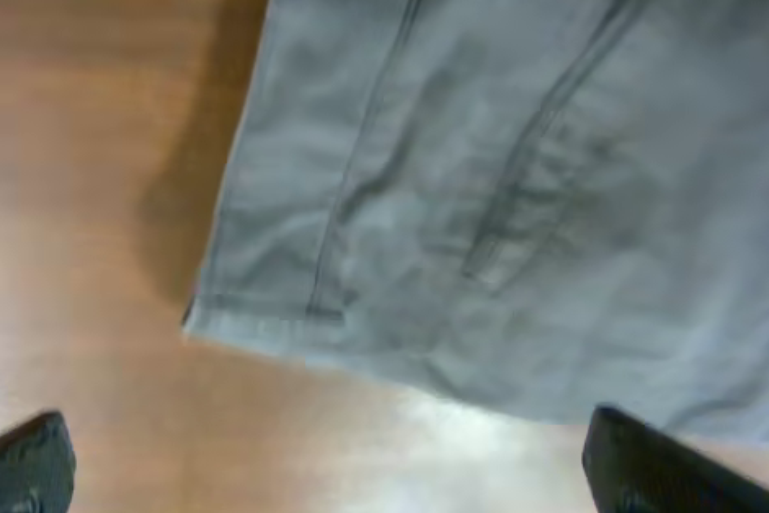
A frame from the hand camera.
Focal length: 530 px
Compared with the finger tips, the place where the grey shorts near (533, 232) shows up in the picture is higher.
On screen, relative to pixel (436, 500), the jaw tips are higher.
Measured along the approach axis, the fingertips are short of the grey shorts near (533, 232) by 0.112 m.
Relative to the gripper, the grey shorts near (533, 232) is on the right.
